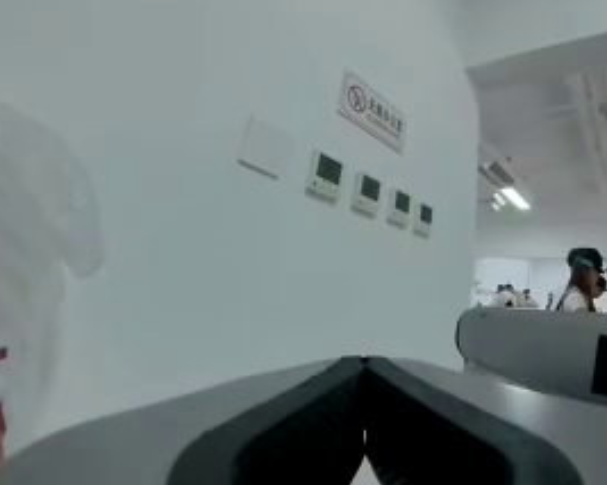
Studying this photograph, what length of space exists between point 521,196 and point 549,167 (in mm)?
753

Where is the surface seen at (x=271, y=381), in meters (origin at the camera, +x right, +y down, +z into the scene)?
(-0.010, 0.039, 0.097)

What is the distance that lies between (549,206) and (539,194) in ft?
1.104

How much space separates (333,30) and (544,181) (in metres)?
5.752

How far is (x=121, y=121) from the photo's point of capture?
43.8 cm

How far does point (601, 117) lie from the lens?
295.6cm

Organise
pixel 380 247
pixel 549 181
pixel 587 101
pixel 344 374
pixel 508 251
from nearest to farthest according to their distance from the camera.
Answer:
pixel 344 374 → pixel 380 247 → pixel 587 101 → pixel 549 181 → pixel 508 251

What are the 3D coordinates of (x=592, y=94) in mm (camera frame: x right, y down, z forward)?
(3050, -1509, 2652)

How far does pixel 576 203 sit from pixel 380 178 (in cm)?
649.2

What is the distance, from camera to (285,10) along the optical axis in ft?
1.963

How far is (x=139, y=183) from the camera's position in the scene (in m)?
0.463

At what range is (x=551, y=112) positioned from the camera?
124.61 inches

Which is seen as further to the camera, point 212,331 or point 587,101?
point 587,101

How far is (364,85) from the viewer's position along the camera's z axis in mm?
760

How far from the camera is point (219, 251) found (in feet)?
1.800

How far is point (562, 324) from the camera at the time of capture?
9.0cm

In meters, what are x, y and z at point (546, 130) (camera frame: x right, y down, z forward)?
(3.080, -1.364, 3.542)

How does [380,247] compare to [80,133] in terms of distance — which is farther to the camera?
[380,247]

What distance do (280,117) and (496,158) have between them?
461.7 centimetres

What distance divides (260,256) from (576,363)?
1.762 ft

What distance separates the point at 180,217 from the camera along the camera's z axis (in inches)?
19.91

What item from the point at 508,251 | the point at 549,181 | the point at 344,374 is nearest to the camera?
the point at 344,374

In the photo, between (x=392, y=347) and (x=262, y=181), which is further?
(x=392, y=347)
